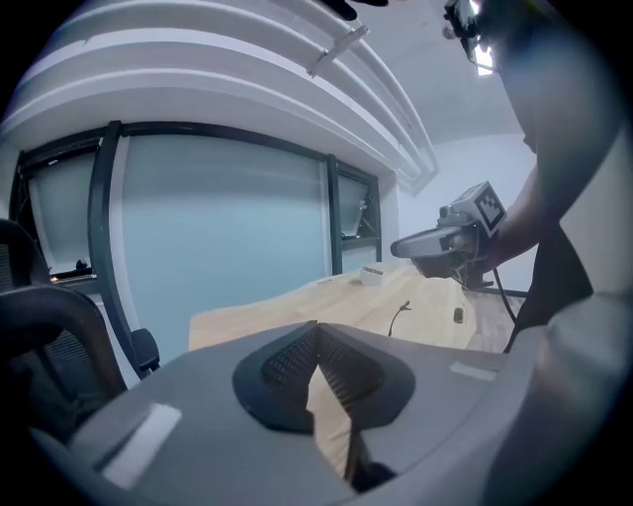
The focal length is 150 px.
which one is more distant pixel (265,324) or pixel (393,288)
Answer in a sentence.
That's pixel (393,288).
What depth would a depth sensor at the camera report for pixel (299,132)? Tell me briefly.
0.974 m, roughly.
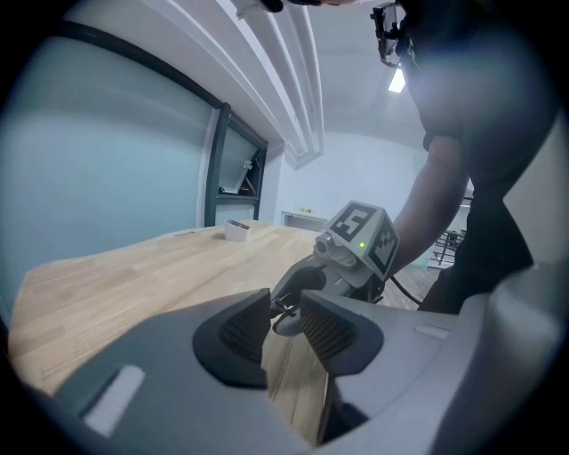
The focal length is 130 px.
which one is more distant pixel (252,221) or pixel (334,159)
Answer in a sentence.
That's pixel (334,159).
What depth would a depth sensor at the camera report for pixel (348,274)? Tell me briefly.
0.144 m, roughly.
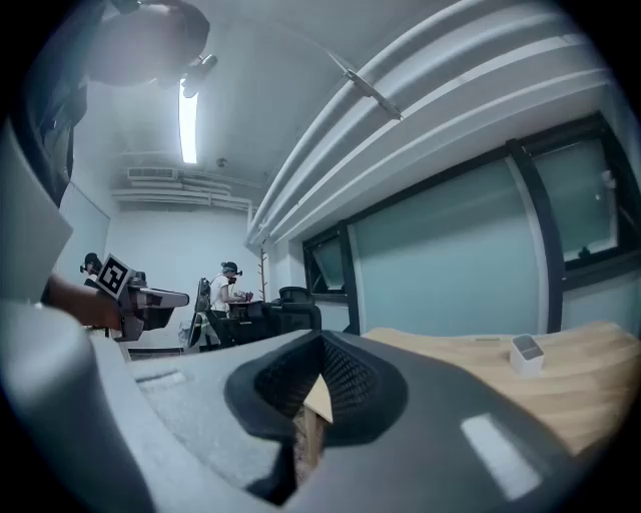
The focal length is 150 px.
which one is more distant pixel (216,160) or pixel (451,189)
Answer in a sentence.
That's pixel (216,160).
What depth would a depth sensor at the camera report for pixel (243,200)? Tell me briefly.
2.733 m, roughly.
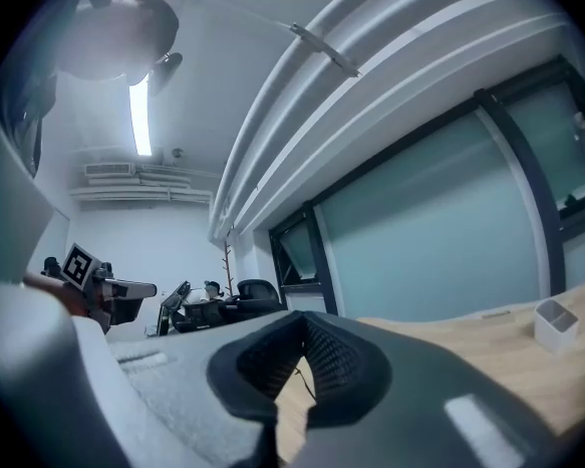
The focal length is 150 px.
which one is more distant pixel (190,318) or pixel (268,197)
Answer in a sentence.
That's pixel (268,197).
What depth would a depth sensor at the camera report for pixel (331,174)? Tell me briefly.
1.199 m, roughly.
